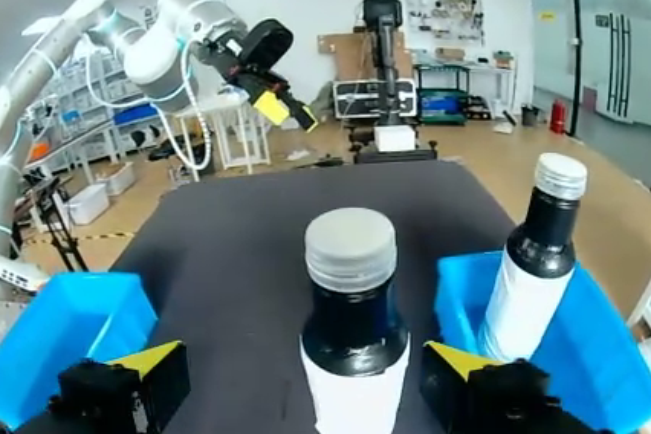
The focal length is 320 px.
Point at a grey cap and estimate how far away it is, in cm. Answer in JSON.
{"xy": [352, 243], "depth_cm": 13.2}
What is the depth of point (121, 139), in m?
4.028
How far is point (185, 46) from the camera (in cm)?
40.4
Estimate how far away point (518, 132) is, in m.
3.297
